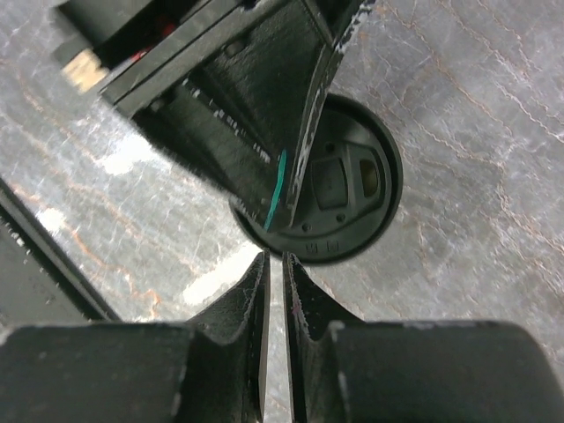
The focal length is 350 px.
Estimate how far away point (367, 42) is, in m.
0.24
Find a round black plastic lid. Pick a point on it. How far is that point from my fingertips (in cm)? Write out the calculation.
Where the fingertips would meet: at (276, 260), depth ≈ 14.9 cm
Round black plastic lid: at (353, 181), depth ≈ 16.0 cm
Forward = object depth - fingertip depth = 16.0 - 14.9 = 1.1 cm
Right of the fingertips ≈ 3.6 cm
Down from the fingertips ≈ -3.5 cm
Straight-line distance = sqrt(forward^2 + right^2 + down^2) = sqrt(1.1^2 + 3.6^2 + (-3.5)^2) = 5.1 cm
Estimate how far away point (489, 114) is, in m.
0.25
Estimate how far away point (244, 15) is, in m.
0.09
